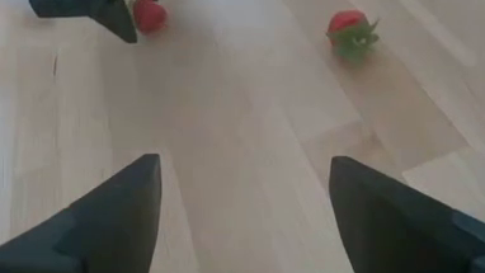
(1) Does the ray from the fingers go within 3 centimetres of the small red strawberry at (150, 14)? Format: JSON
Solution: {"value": false}
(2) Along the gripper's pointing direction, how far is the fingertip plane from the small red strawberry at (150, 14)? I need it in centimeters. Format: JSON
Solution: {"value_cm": 32.9}
